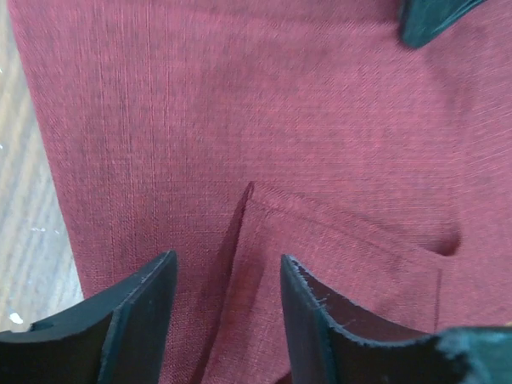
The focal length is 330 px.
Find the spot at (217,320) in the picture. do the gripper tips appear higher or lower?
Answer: Higher
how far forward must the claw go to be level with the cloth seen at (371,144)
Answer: 59 mm
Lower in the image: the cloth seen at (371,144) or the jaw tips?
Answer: The jaw tips
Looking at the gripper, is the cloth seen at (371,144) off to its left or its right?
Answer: Right
